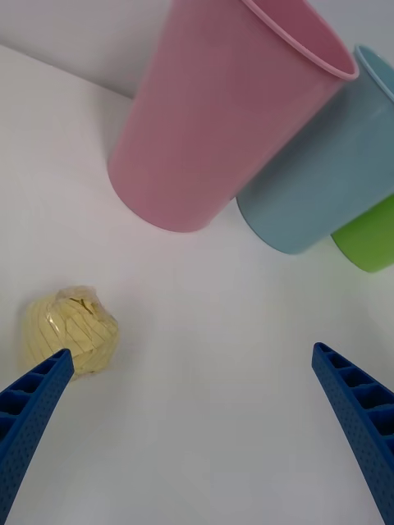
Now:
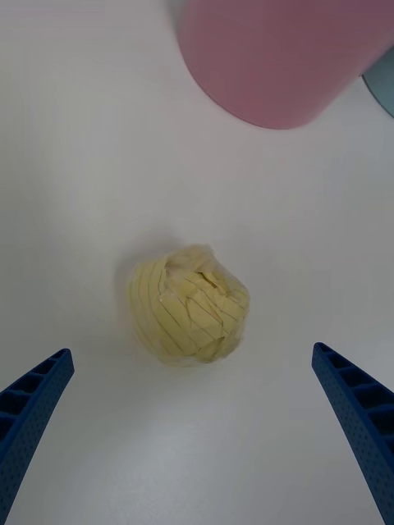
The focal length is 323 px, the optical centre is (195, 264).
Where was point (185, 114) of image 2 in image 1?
[102, 210]
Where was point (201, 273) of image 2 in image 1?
[82, 302]
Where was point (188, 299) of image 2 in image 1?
[68, 317]
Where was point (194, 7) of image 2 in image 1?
[118, 148]
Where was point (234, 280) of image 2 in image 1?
[109, 314]
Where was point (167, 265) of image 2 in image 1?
[57, 294]
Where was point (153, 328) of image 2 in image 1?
[37, 339]
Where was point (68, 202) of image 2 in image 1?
out of view
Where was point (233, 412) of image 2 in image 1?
[98, 437]
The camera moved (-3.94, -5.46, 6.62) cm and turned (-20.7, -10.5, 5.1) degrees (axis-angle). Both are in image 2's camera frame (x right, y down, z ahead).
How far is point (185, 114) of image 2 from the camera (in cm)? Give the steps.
Match in image 1: (102, 210)
Lens distortion: small
Corrected for the turn = (102, 210) rotated by (20.7, 10.5, -5.1) degrees = (146, 88)
Shift in x = 146 - 185 = -39 px
Pixels from centre = 146 - 195 = -49 px
Depth = (focal length * move right - pixels from centre * move ahead) / shift = (323 * (-3.94) - (-49) * 6.62) / (-39) = (-1272.62 - (-324.38)) / (-39) = -948.24 / (-39) = 24.3 cm
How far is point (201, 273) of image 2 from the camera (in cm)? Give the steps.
Match in image 1: (82, 302)
Lens distortion: small
Corrected for the turn = (82, 302) rotated by (20.7, 10.5, -5.1) degrees = (143, 191)
Shift in y = 191 - 273 = -82 px
Pixels from centre = 191 - 264 = -73 px
Depth = (focal length * move down - pixels from centre * move ahead) / shift = (323 * (-5.46) - (-73) * 6.62) / (-82) = (-1763.58 - (-483.26)) / (-82) = -1280.32 / (-82) = 15.6 cm
